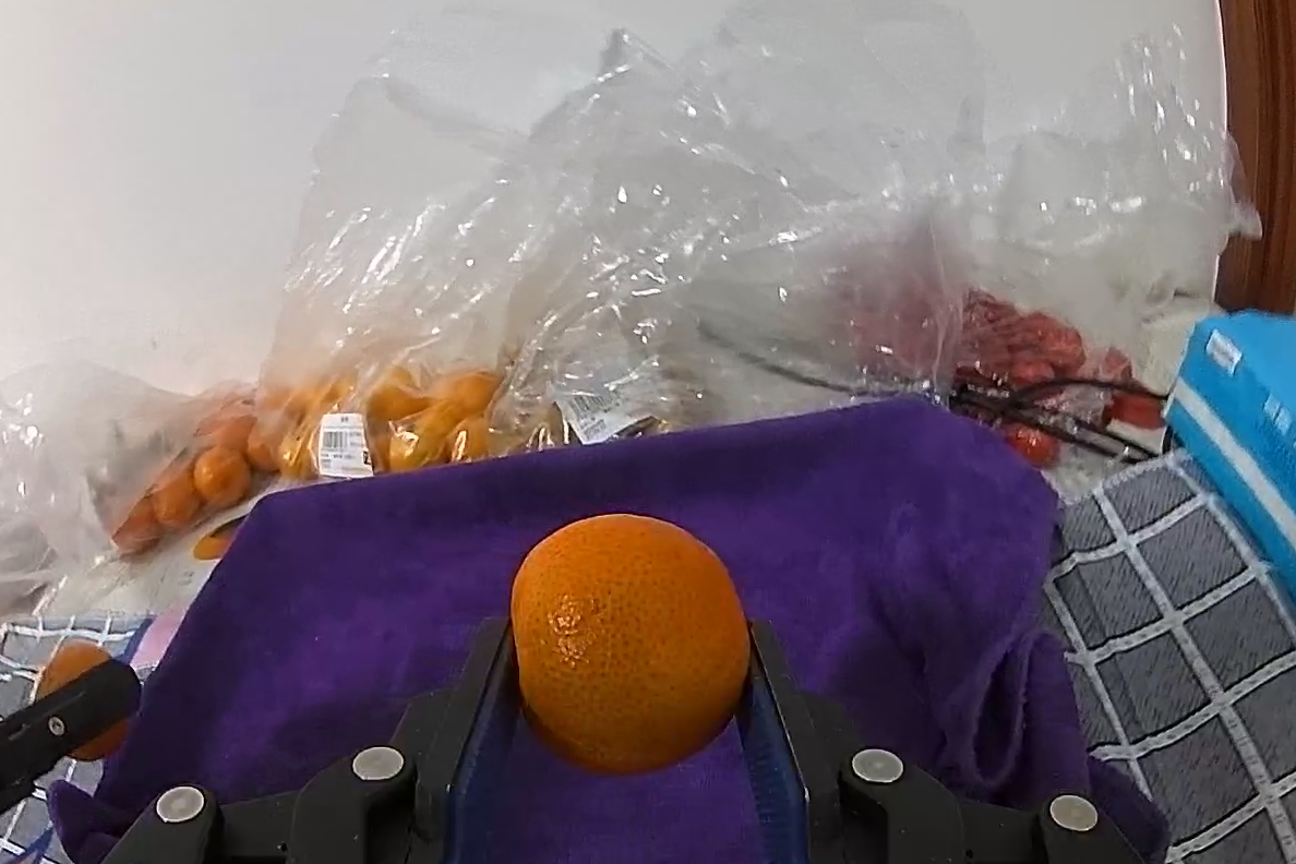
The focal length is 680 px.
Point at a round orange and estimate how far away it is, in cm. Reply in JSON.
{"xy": [630, 632], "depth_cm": 9.8}
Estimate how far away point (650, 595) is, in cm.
10.2
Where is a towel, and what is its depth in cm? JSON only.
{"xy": [890, 539], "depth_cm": 22.7}
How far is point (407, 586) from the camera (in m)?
0.286
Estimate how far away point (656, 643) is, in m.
0.098
